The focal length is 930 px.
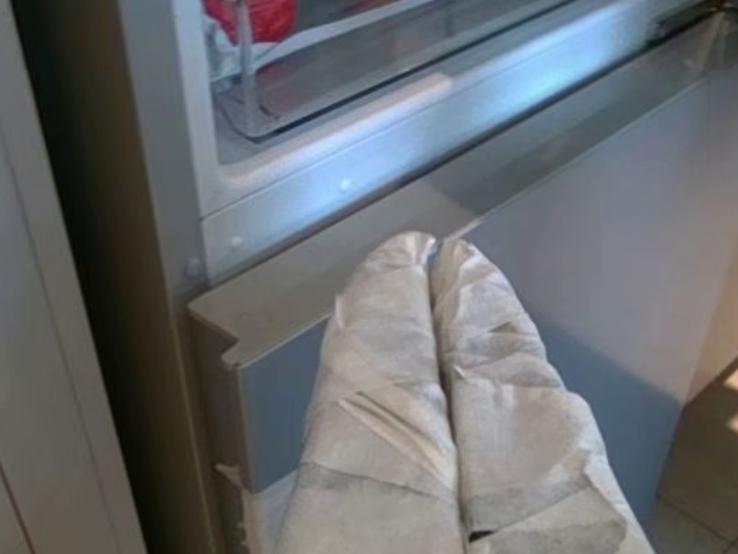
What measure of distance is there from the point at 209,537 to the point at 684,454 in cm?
101.6

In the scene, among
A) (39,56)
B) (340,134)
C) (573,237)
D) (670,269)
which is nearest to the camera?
(39,56)

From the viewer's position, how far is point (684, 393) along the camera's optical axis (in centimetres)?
102.8

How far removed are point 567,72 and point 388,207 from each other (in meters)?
0.196

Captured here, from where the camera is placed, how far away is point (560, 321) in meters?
0.697

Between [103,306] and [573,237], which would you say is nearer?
[103,306]

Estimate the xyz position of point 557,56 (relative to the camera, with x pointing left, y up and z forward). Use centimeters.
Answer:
(-12.7, 15.0, 64.6)

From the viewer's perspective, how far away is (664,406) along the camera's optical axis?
994mm

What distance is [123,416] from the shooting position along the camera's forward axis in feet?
1.745

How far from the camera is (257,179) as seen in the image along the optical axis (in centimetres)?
48.6

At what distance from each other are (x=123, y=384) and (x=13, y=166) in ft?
0.534

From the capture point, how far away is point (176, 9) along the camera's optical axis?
1.306 feet

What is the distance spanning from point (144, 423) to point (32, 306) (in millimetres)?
120

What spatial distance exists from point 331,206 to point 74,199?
0.149 metres

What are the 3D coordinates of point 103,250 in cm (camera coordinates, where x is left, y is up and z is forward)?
(13.3, 1.3, 46.3)

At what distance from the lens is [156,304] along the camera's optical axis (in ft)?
1.536

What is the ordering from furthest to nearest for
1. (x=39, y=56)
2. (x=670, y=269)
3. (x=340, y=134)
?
(x=670, y=269) > (x=340, y=134) > (x=39, y=56)

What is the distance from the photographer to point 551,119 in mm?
628

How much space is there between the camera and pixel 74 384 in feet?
1.556

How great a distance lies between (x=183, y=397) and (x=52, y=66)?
6.96 inches

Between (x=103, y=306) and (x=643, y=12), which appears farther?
(x=643, y=12)

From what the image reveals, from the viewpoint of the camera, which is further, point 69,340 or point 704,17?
point 704,17

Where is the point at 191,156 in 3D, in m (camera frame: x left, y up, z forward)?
(0.084, 0.057, 0.443)
